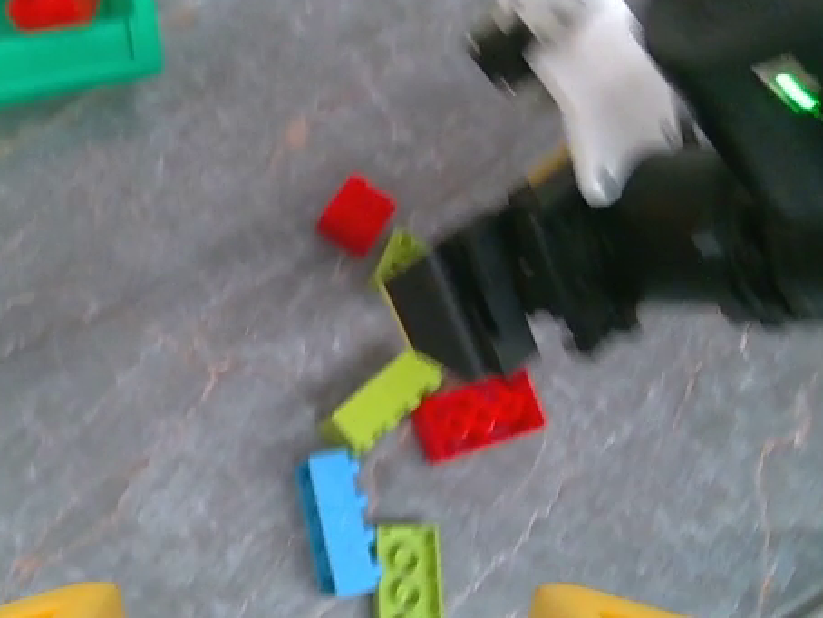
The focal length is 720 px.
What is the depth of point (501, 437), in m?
0.37
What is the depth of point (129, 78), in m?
0.37
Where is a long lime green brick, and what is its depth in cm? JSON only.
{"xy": [410, 613], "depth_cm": 34.1}
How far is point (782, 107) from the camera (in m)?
0.15
